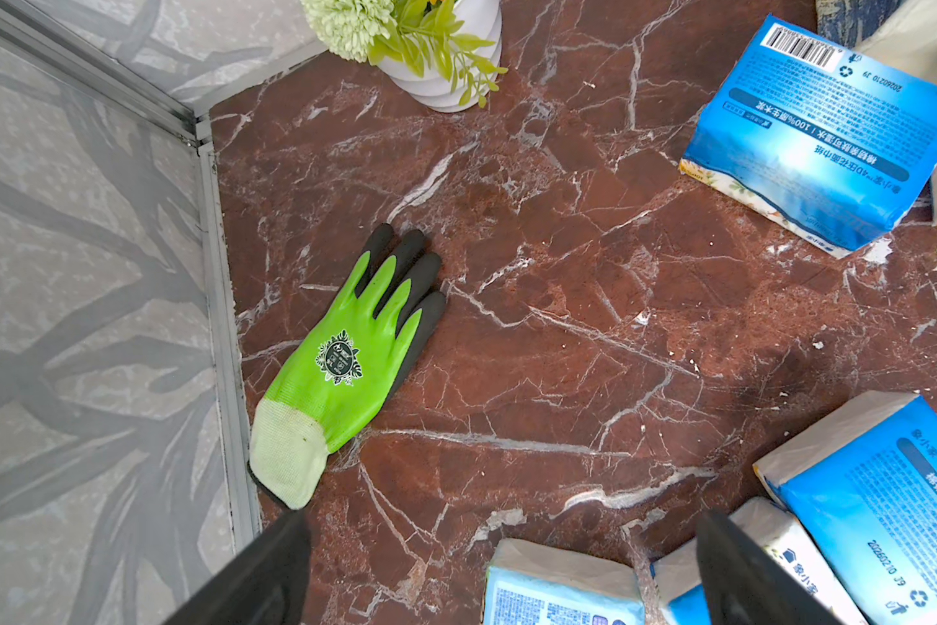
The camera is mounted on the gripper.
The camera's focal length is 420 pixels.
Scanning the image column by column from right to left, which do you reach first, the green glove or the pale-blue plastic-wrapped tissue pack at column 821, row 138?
the pale-blue plastic-wrapped tissue pack

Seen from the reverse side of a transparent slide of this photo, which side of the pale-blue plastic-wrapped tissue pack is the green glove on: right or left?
right

